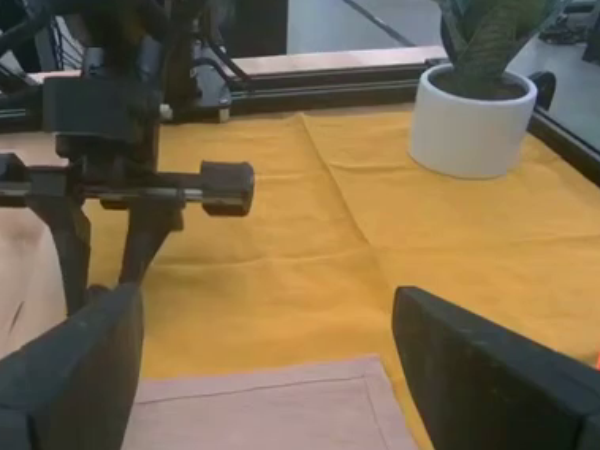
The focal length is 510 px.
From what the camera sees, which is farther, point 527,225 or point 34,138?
point 34,138

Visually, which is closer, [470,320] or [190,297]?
[470,320]

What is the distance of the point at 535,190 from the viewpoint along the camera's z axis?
1.556 ft

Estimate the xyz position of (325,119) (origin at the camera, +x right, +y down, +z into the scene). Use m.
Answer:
(0.026, -0.115, 0.576)

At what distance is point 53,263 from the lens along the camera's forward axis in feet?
1.186

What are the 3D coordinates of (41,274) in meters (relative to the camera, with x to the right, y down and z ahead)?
(-0.187, 0.036, 0.351)

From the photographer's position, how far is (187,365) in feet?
0.972

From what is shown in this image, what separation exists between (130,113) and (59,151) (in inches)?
2.40

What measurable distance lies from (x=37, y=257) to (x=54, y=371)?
0.346 meters

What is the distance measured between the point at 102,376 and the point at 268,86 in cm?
56.9

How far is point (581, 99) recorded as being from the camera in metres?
2.851

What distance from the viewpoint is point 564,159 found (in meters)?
0.522

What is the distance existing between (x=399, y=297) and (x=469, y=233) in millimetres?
329

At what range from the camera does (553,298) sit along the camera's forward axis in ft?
1.197

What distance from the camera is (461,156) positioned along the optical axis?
47.7 cm

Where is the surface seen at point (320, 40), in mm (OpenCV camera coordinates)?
(115, -1124, 3194)

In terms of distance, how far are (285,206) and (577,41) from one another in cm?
376.7

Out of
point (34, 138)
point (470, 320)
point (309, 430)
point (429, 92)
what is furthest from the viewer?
point (34, 138)

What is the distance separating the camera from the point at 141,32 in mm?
293

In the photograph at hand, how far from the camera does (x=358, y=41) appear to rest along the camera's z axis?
10.520 feet

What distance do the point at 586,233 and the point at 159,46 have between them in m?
0.346

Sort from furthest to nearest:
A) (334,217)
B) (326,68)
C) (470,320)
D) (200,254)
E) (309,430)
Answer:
1. (326,68)
2. (334,217)
3. (200,254)
4. (309,430)
5. (470,320)

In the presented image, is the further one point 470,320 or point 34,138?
point 34,138
